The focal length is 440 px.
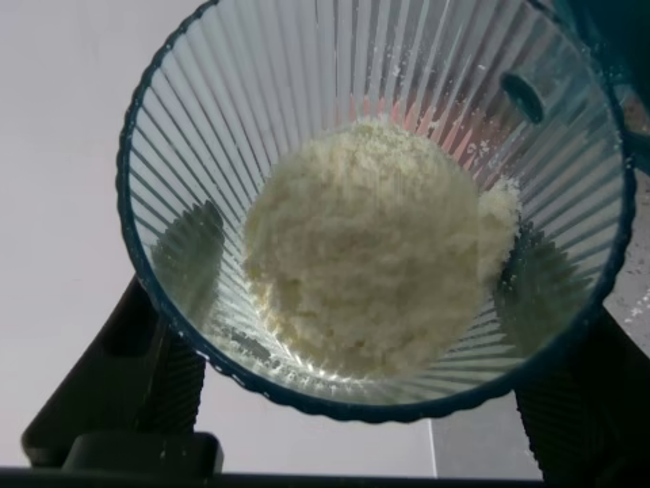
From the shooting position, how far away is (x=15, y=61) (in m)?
0.315

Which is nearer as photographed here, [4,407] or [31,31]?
[31,31]

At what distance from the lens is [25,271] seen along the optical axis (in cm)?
36.5

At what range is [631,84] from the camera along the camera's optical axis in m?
0.141

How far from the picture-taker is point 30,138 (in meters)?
0.333

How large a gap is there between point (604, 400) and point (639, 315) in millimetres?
209

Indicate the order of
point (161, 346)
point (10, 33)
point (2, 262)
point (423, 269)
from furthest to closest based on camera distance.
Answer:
point (2, 262) > point (10, 33) > point (423, 269) > point (161, 346)

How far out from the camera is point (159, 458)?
63 millimetres

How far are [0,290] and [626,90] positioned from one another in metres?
0.441

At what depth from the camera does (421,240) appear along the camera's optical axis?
113 millimetres

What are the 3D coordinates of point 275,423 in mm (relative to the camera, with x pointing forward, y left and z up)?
(563, 64, -232)

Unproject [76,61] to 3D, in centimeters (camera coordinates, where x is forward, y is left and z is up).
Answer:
(32.9, 19.2, 14.1)

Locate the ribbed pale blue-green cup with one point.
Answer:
[377,204]

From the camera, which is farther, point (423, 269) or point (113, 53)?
point (113, 53)

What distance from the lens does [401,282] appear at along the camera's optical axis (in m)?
0.112

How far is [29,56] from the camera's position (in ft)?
1.040

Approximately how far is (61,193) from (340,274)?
0.334m

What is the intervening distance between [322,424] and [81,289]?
1.176ft
